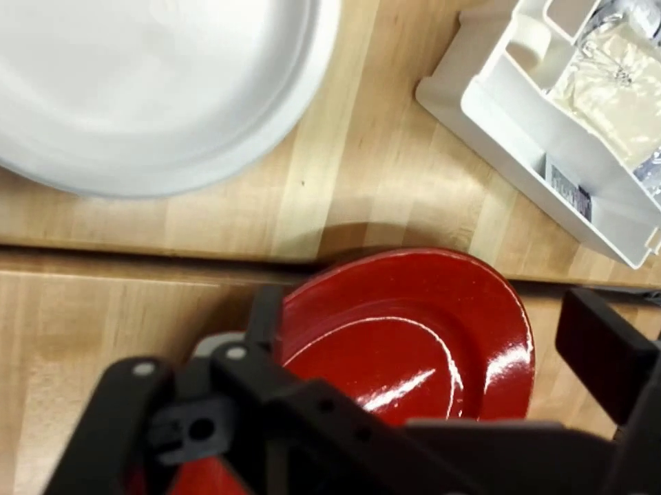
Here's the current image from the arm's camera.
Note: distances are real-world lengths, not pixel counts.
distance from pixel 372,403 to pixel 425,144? 16.2cm.
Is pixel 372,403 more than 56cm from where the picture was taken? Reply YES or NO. NO.
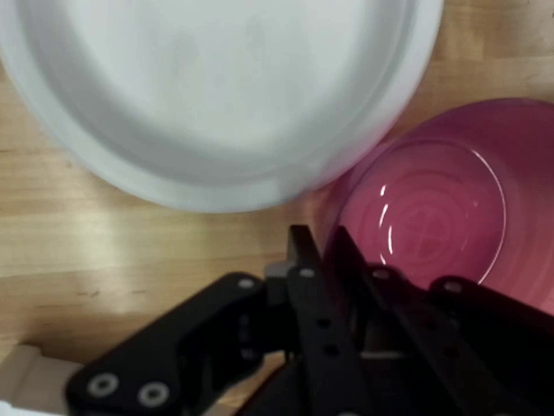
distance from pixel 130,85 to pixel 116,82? 0.5cm.
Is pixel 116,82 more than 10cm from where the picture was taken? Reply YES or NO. YES.
